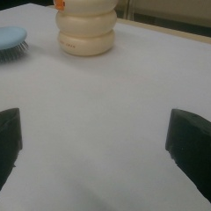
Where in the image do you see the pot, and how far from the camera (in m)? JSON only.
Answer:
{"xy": [86, 26], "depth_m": 0.293}

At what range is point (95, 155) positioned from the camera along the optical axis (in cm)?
18.2

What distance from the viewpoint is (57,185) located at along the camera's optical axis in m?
0.156

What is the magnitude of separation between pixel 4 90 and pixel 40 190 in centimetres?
15.5

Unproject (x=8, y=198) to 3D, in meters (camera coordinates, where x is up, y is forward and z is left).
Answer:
(-0.075, 0.143, 0.077)

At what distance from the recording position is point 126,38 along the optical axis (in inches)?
15.75

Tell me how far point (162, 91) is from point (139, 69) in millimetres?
61

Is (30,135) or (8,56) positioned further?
(8,56)

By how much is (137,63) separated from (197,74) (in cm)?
8.8

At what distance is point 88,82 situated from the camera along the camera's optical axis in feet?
0.896

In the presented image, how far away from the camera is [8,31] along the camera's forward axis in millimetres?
298

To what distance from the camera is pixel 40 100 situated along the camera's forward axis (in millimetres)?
235

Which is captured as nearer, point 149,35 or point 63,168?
point 63,168

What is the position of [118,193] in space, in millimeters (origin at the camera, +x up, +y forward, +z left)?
(-71, 156, -10)

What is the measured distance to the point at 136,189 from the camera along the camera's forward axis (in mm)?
161

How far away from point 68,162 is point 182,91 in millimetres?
181

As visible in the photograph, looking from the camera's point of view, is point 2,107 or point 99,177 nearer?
point 99,177

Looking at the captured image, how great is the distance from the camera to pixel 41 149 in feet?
0.592
